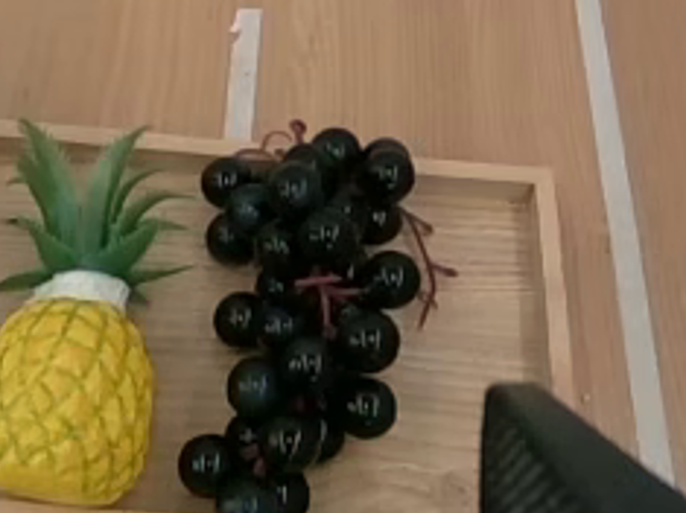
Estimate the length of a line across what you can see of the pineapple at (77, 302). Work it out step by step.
True span: about 12.0 cm
Opposite edges: (46, 498), (101, 156)
Span in pixels = sqrt((101 - 46)^2 + (498 - 156)^2) = 346 px
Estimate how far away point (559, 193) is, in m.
0.48
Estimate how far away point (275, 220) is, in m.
0.41
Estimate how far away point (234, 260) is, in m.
0.43
